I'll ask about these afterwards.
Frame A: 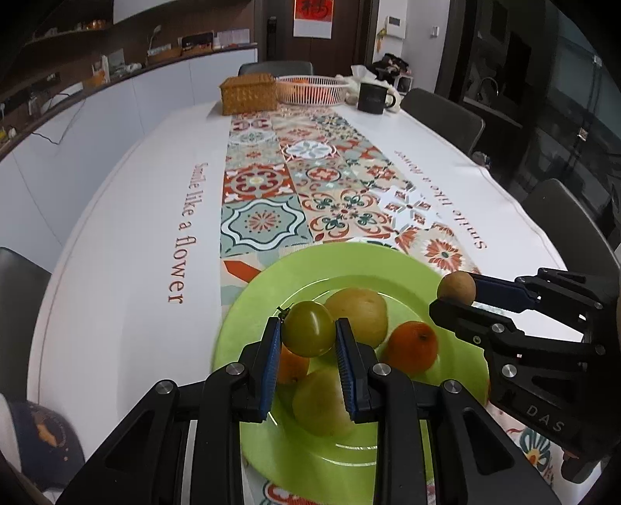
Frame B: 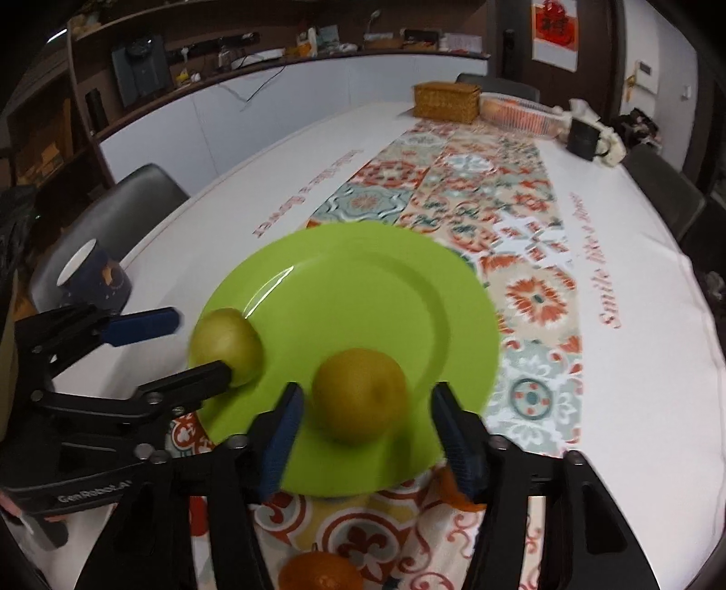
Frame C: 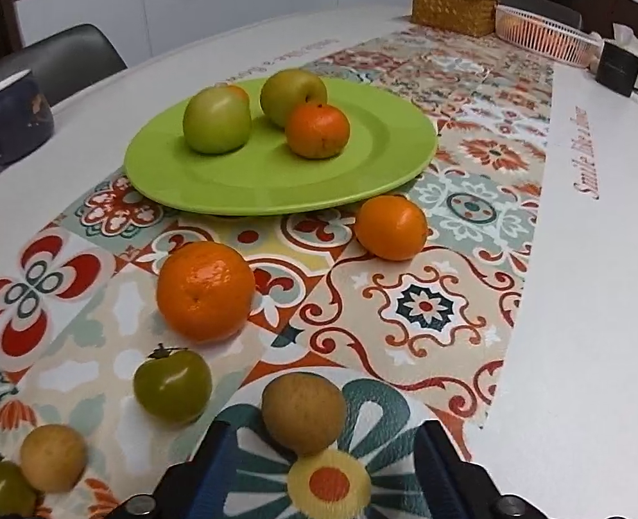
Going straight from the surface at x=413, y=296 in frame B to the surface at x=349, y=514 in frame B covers 15.5 cm.
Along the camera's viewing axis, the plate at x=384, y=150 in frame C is 25.7 cm out.
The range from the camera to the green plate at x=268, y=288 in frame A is 19.0 cm.
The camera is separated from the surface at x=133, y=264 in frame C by 19.8 cm.
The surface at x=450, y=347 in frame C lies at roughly 15.9 cm from the camera.
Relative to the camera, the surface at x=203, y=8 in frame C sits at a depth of 111.1 cm.
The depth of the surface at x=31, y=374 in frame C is 14.8 cm.
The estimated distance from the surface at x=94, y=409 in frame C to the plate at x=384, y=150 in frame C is 22.5 cm.
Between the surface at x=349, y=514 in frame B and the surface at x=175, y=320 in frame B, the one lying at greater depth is the surface at x=175, y=320 in frame B.
